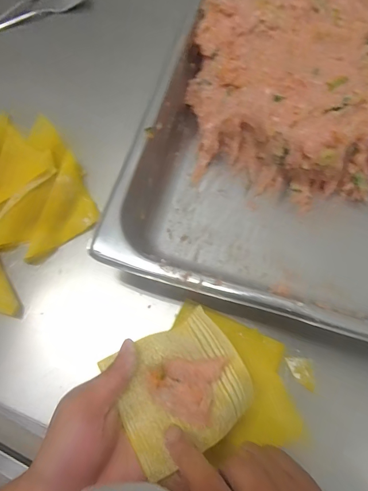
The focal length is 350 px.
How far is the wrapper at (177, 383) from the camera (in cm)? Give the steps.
Endpoints: (122, 426), (240, 356)
Actual size ≈ 10.2 cm
Apparent size = √((240 - 122)² + (426 - 356)²) = 137 px
Depth = focal length × actual size / apparent size = 350 × 10.2 / 137 = 26.1 cm
